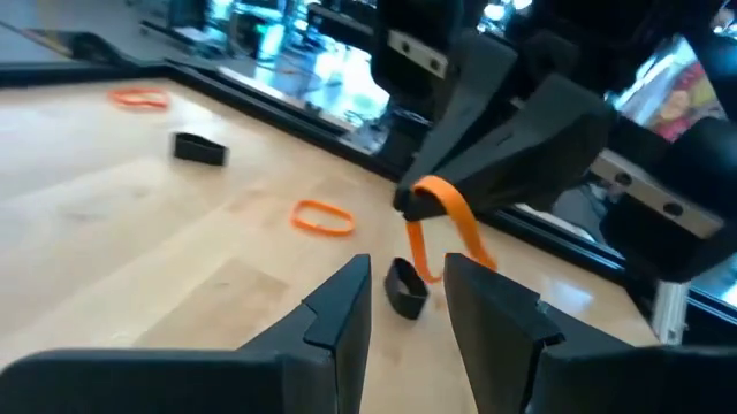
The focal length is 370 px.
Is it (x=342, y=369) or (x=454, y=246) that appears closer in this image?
(x=342, y=369)

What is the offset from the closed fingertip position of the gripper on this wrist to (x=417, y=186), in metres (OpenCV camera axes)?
(0.005, -0.027, 0.016)

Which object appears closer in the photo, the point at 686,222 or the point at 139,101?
the point at 686,222

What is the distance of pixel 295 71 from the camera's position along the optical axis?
12.240ft

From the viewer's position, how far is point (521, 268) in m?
0.442

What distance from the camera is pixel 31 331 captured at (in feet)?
0.598

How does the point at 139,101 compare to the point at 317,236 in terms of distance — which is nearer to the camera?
the point at 317,236

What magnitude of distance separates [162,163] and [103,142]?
0.057 meters

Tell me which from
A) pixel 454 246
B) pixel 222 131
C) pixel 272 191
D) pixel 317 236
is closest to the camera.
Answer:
pixel 317 236

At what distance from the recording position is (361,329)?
8.9 cm

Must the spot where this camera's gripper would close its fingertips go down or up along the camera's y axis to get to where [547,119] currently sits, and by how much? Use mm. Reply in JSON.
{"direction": "up", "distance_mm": 54}

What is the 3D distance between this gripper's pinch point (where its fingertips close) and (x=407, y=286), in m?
0.201

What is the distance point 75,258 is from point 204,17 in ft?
14.001

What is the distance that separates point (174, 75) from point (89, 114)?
19.9cm

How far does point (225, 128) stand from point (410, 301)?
0.335 meters

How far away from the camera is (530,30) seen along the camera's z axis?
6.57 inches

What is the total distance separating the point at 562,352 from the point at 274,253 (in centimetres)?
26.9

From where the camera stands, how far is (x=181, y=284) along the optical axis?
0.241 meters

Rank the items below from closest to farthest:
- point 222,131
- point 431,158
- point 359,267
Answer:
point 359,267 < point 431,158 < point 222,131

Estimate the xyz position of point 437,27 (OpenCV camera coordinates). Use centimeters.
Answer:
(3.3, -9.3, 18.8)

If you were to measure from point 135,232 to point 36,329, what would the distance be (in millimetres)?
92

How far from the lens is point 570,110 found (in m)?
0.137

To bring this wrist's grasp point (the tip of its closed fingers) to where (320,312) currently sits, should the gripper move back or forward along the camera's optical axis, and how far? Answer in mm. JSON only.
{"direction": "back", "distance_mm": 41}

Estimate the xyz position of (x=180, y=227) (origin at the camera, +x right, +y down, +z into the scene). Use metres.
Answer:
(-0.148, 0.013, 0.287)

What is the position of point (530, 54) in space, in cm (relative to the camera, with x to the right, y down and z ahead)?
(7.0, -6.9, 16.3)

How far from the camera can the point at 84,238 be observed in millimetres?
243

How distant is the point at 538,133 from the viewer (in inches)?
5.53
